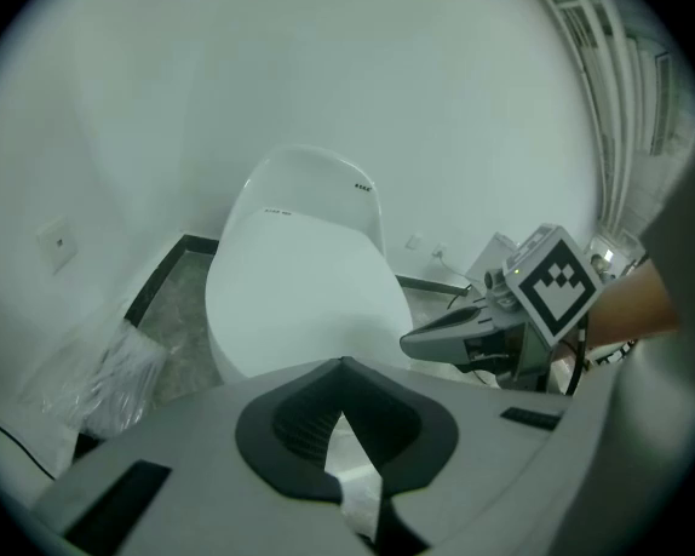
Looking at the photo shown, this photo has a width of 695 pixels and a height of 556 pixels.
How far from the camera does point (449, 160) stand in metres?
0.692

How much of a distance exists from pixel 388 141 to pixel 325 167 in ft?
1.272

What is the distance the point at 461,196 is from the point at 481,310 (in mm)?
922

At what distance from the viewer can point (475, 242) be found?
106.9cm

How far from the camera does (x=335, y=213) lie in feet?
1.503

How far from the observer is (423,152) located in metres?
0.653

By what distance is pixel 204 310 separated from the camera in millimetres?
527

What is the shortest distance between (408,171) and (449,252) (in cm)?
60.9

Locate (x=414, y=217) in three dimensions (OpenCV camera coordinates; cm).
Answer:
(33.4, -29.7, 85.3)

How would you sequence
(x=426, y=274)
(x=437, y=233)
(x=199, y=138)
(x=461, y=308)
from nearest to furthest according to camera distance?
(x=461, y=308), (x=199, y=138), (x=437, y=233), (x=426, y=274)

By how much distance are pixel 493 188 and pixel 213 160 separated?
4.487 ft

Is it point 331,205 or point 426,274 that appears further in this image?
point 426,274

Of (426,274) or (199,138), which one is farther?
(426,274)

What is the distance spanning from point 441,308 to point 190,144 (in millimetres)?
1591

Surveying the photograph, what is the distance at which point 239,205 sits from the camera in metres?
0.338

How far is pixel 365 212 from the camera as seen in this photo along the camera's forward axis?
47.1cm

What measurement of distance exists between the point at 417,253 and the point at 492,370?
0.923 meters

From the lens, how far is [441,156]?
67.6cm

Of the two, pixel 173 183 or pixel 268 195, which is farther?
pixel 173 183

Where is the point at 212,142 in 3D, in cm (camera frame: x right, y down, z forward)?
(-47.6, -48.7, 45.8)

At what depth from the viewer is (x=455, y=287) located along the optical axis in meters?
1.347

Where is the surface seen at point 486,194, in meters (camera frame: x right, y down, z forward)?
(0.788, -0.463, 0.846)

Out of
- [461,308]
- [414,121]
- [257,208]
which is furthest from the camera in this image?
[414,121]
